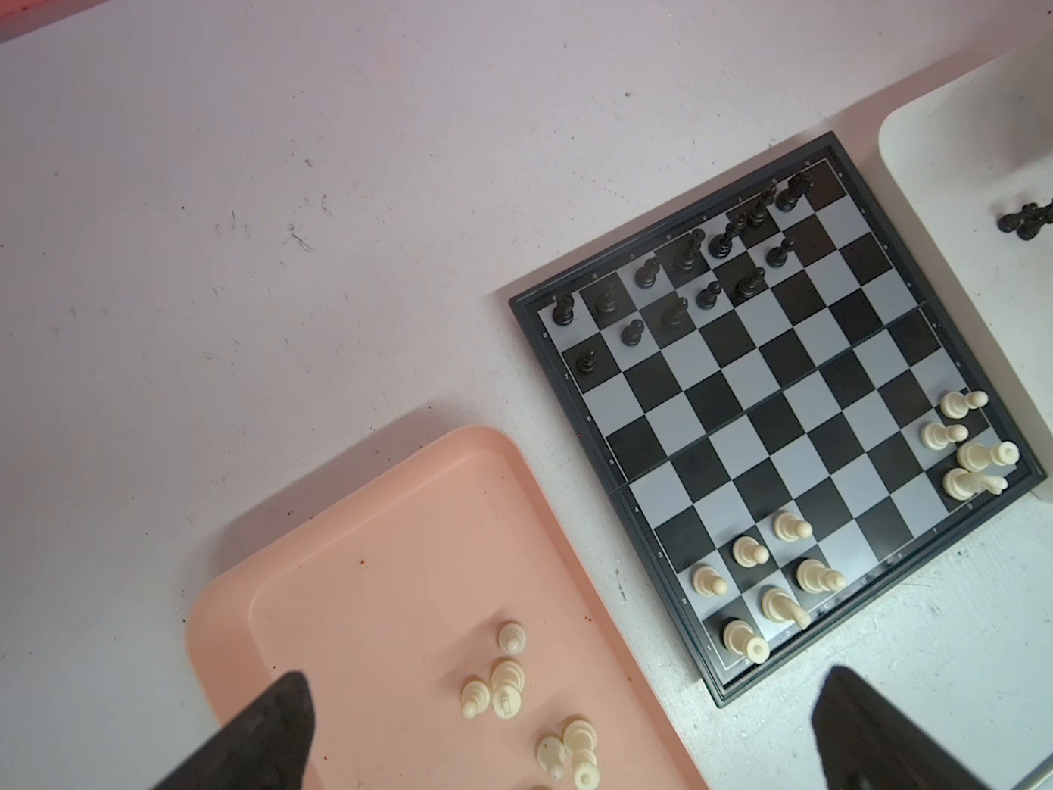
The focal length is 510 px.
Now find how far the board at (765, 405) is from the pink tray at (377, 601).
approx. 25 centimetres

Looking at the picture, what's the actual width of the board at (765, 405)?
approx. 24 centimetres

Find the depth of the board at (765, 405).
approx. 31 centimetres

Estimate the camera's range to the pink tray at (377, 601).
approx. 29 centimetres

